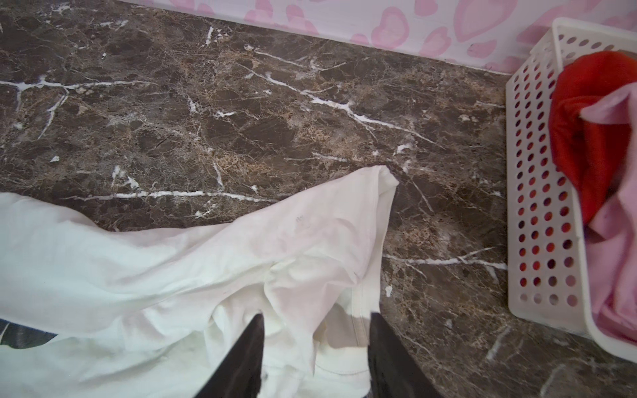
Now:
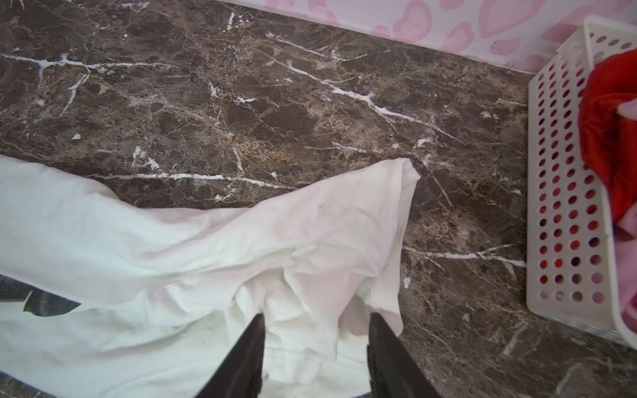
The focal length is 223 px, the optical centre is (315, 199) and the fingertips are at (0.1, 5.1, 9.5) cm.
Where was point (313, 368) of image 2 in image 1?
[293, 384]
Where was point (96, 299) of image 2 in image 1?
[72, 329]
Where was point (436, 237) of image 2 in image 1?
[417, 243]
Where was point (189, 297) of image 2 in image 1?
[166, 320]
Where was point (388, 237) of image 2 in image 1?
[366, 246]
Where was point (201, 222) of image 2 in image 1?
[178, 243]
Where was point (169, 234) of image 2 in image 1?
[145, 258]
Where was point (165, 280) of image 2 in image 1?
[142, 304]
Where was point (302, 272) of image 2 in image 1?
[281, 286]
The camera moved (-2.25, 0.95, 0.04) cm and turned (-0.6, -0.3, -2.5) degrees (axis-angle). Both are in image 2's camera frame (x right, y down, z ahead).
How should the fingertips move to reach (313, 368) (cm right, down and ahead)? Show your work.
Same point in image 1: (293, 384)
Lens distortion: small
Without the rotation = (293, 384) rotated by (0.6, 0.3, 2.5) degrees = (286, 379)
Parallax in x = 286 - 313 = -27 px
Pixels from centre = 286 - 315 = -29 px
Depth = (focal length * move right - pixels from centre * move ahead) / parallax = (223 * (-2.25) - (-29) * 0.04) / (-27) = (-501.75 - (-1.16)) / (-27) = -500.59 / (-27) = 18.5 cm
Right of the camera ~ -0.2 cm
Down from the camera ~ 13.0 cm
Offset = (right, down, depth) - fingertips = (-0.2, 13.0, 18.5) - (0.1, 5.1, 9.5) = (-0.3, 7.9, 9.0) cm
Would closing now pinch that exact spot? no
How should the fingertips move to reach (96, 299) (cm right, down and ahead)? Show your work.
Same point in image 1: (72, 329)
Lens distortion: small
Without the rotation = (72, 329) rotated by (0.6, 0.3, 2.5) degrees = (71, 315)
Parallax in x = 71 - 96 = -25 px
Pixels from centre = 71 - 315 = -244 px
Depth = (focal length * move right - pixels from centre * move ahead) / parallax = (223 * (-2.25) - (-244) * 0.04) / (-25) = (-501.75 - (-9.76)) / (-25) = -491.99 / (-25) = 19.7 cm
Right of the camera ~ -19.4 cm
Down from the camera ~ 8.3 cm
Offset = (right, down, depth) - fingertips = (-19.4, 8.3, 19.7) - (0.1, 5.1, 9.5) = (-19.5, 3.2, 10.2) cm
Would closing now pinch that exact spot? no
